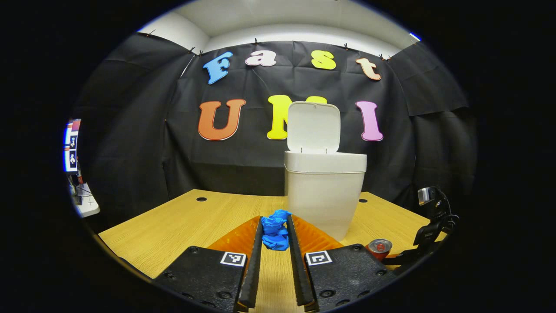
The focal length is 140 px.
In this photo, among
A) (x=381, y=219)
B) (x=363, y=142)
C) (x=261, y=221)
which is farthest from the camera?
(x=363, y=142)

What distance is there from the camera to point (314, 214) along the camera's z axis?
0.940 ft

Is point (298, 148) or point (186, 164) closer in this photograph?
point (298, 148)

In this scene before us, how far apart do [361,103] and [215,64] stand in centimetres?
109.1

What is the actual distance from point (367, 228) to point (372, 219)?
9.0 centimetres

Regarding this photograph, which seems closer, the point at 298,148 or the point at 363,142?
the point at 298,148

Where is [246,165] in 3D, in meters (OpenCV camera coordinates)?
(-0.168, 0.037, 0.769)

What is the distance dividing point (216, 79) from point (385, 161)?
1.277 m

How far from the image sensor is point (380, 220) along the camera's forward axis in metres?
0.397

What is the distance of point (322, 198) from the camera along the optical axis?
0.914 feet

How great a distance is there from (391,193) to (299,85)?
1.008 m

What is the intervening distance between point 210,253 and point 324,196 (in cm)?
26.2

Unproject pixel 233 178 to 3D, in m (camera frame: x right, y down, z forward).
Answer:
(-0.248, 0.121, 0.773)

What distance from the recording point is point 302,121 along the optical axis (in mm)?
426

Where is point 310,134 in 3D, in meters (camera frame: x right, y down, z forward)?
(0.114, -0.093, 0.435)

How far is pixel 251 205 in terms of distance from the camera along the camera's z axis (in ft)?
2.052

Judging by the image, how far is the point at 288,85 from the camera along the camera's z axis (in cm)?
75.9

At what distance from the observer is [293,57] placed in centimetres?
72.8

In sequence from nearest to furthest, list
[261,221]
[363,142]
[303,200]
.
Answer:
[261,221]
[303,200]
[363,142]

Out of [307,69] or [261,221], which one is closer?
[261,221]

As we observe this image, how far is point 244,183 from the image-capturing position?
77.5 centimetres

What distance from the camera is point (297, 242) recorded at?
0.274 feet

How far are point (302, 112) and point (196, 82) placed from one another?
0.861 metres
